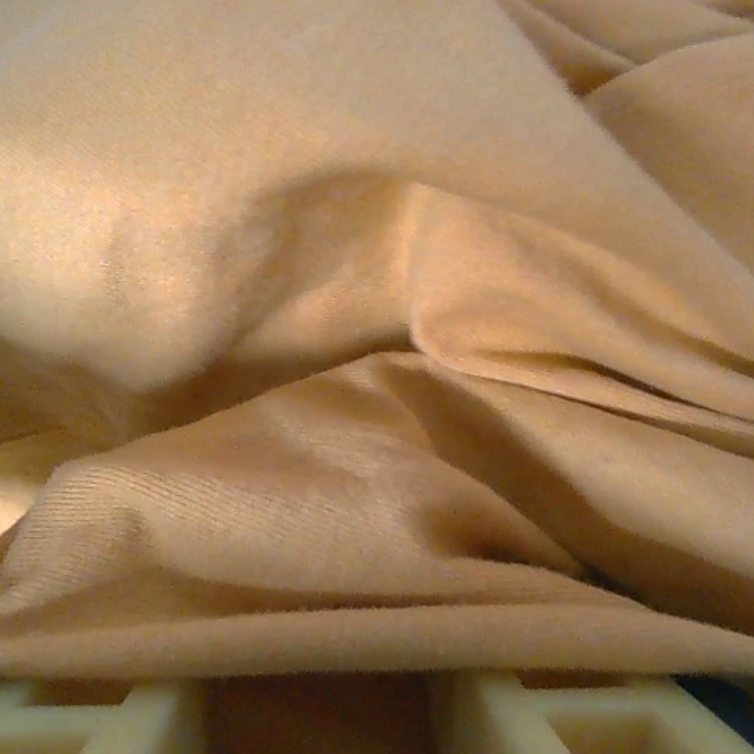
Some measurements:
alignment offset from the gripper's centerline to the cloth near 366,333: 6 mm to the right; 38 mm up
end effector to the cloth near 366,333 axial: 17 mm
